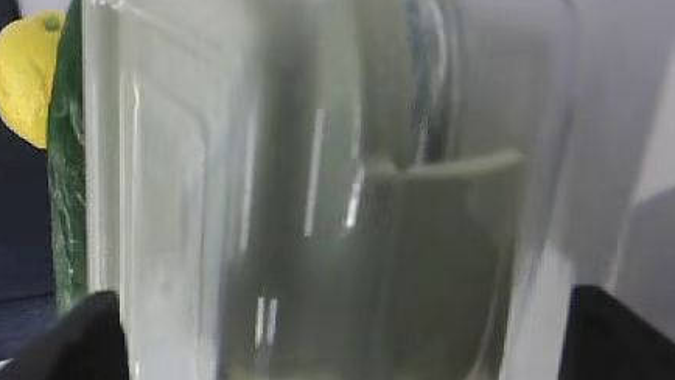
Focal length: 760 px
**Lateral shift needed to align the end effector with the lemon in cm?**
12.7 cm left

**depth of the lemon
Use cm.**
31.8 cm

